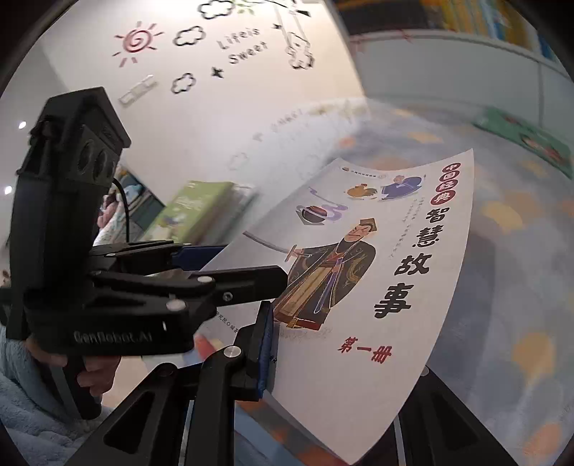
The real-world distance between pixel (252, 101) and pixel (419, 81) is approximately 1287 mm.
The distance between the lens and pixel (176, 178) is 1154 mm.
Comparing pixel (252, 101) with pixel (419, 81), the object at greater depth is pixel (252, 101).
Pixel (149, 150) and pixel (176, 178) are 254 mm apart.
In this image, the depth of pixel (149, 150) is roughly 975 mm.
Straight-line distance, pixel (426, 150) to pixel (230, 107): 1403 mm.
